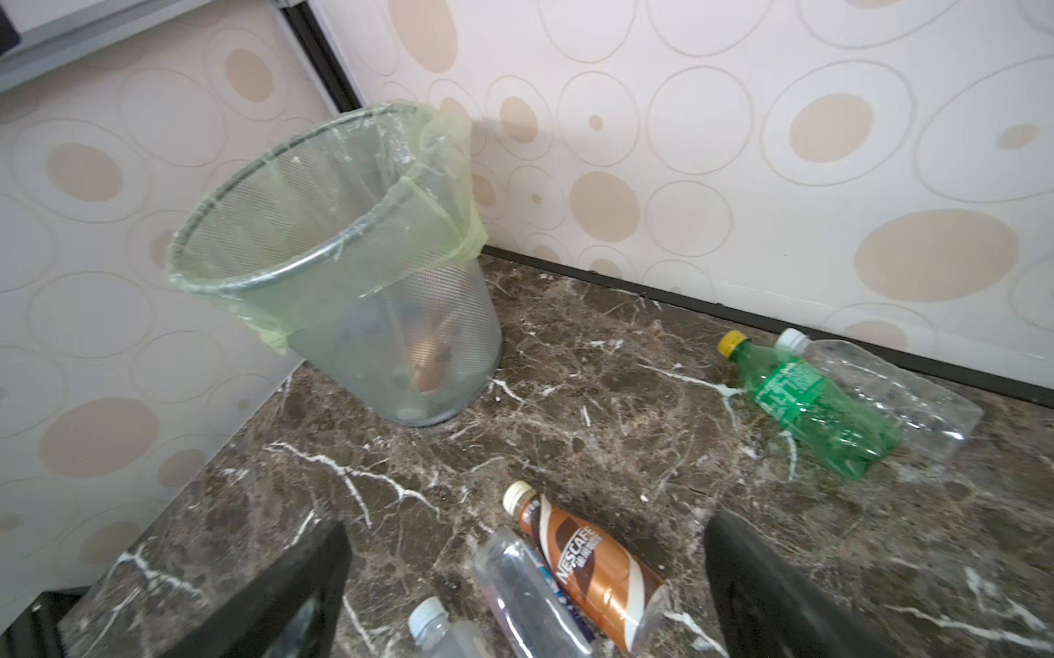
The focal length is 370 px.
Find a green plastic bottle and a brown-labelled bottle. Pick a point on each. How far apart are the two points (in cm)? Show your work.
Green plastic bottle: pixel (851, 437), depth: about 31.8 cm
Brown-labelled bottle: pixel (612, 585), depth: about 28.8 cm
Offset across the image: about 23.5 cm
Depth offset = 31.8 - 28.8 = 3.0 cm
Straight-line distance = sqrt(offset across the image^2 + depth offset^2) = sqrt(23.5^2 + 3.0^2) = 23.7 cm
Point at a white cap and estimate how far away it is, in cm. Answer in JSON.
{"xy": [430, 608], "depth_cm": 32.9}
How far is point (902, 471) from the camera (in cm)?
33.9
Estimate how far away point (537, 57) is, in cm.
41.5
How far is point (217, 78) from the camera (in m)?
0.49
